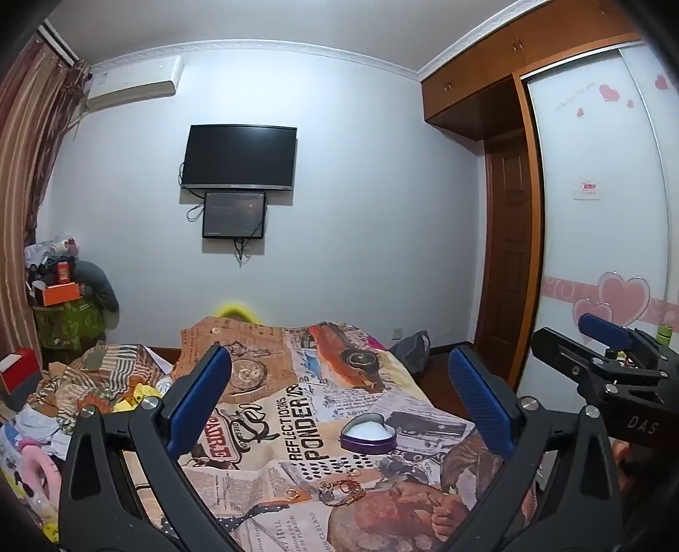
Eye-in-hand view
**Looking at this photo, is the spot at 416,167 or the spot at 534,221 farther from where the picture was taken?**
The spot at 416,167.

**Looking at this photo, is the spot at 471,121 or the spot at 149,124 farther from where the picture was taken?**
The spot at 471,121.

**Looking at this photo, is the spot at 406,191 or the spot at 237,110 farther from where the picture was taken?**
The spot at 406,191.

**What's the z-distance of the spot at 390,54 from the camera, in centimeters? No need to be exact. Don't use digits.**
One hundred fifty-five centimetres.

